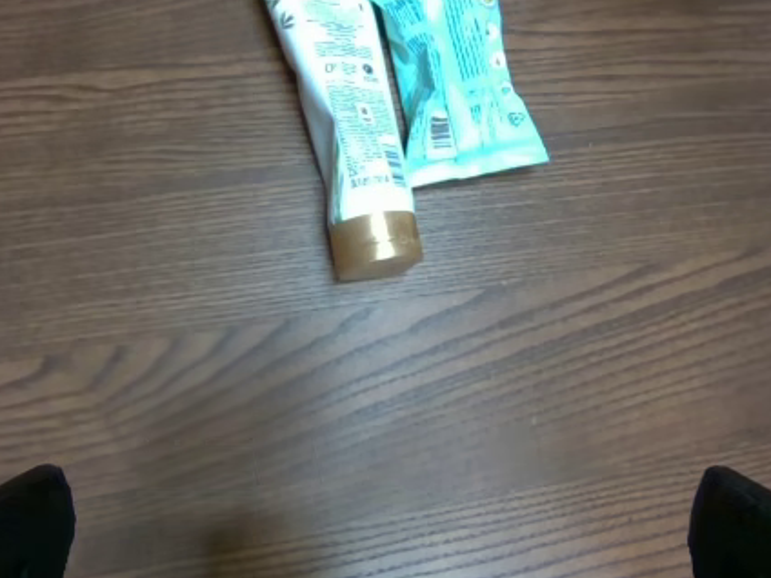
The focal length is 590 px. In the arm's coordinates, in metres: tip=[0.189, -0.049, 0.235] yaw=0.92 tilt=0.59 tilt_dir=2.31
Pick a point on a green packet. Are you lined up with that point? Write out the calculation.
Green packet: at (475, 137)
Going straight down, the gripper lands at: (317, 399)
Error right in the picture ≈ 0.088 m
Error up in the picture ≈ 0.151 m
Picture right, in the arm's axes = (cos(yaw), sin(yaw)) = (cos(0.92), sin(0.92)) = (0.606, 0.796)
Picture up, in the arm's axes = (-sin(yaw), cos(yaw)) = (-0.796, 0.606)
Move = error right * picture right + error up * picture up = 0.088 * (0.606, 0.796) + 0.151 * (-0.796, 0.606) = (-0.067, 0.162) m
Goal = tip + move = (0.189, -0.049) + (-0.067, 0.162) = (0.122, 0.113) m
Length of the move = sqrt((-0.067)^2 + 0.162^2) = 0.175 m
Lined up (within 0.02 m)? 0.175 >= 0.02, so no
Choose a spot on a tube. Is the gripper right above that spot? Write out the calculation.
Tube: at (319, 6)
Going straight down, the gripper lands at: (317, 399)
Error right in the picture ≈ -0.004 m
Error up in the picture ≈ 0.220 m
Picture right, in the arm's axes = (cos(yaw), sin(yaw)) = (cos(0.92), sin(0.92)) = (0.606, 0.796)
Picture up, in the arm's axes = (-sin(yaw), cos(yaw)) = (-0.796, 0.606)
Move = error right * picture right + error up * picture up = -0.004 * (0.606, 0.796) + 0.220 * (-0.796, 0.606) = (-0.178, 0.130) m
Goal = tip + move = (0.189, -0.049) + (-0.178, 0.130) = (0.011, 0.081) m
Length of the move = sqrt((-0.178)^2 + 0.130^2) = 0.220 m
Lined up (within 0.02 m)? 0.220 >= 0.02, so no
